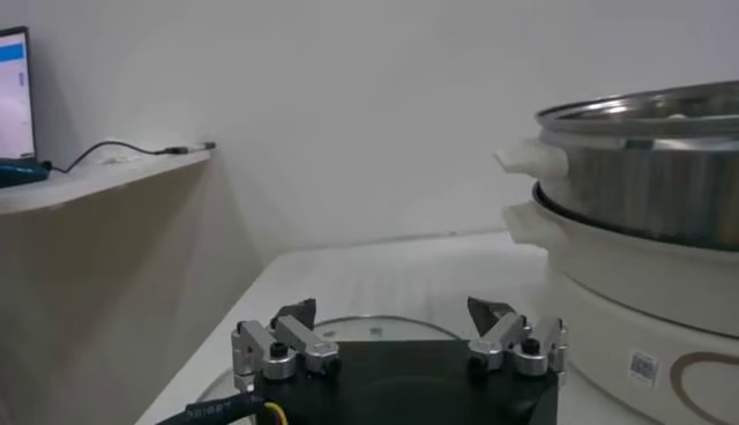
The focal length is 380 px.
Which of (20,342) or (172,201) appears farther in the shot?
(20,342)

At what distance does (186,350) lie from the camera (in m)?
0.863

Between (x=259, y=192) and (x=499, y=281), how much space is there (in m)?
0.466

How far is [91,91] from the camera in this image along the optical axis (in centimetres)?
72.6

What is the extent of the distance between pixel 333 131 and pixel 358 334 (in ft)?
1.255

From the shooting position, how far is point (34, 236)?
2.720 feet

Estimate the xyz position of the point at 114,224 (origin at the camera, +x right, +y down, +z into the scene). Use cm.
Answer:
(-53.6, 1.2, 79.5)

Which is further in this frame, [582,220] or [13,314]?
[13,314]

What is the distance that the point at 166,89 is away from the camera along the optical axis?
2.309ft

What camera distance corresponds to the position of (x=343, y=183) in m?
0.705

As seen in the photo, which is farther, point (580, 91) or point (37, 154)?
point (37, 154)

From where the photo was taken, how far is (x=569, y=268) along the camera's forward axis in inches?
11.99

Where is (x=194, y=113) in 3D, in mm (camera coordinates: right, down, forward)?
(-327, -196, 709)

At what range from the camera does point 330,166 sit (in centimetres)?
70.0

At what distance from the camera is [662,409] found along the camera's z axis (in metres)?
0.251

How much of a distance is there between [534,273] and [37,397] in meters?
1.229

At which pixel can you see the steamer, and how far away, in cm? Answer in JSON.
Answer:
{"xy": [646, 173], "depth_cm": 22.8}

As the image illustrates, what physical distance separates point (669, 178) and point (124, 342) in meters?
1.045
